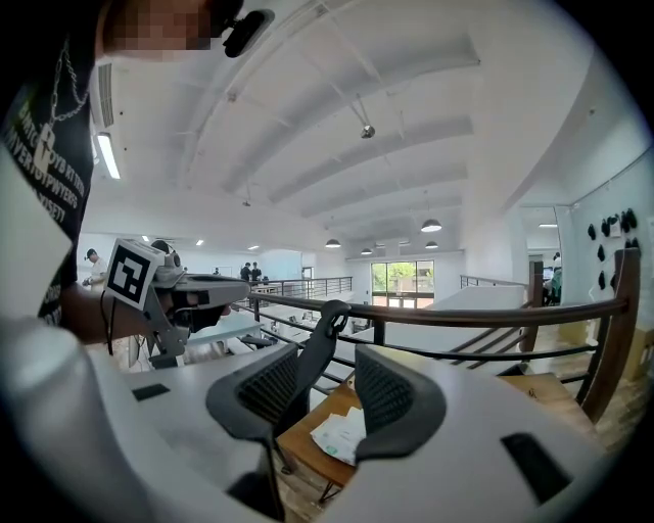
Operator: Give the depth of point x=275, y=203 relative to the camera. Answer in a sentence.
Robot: The distance between the lens and point x=275, y=203 is 4.62 metres.
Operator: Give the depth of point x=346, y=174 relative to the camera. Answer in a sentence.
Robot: In this image, the depth of point x=346, y=174 is roughly 3.47 metres.
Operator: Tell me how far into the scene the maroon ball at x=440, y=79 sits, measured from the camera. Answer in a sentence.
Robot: This image doesn't seem to have a maroon ball in it.
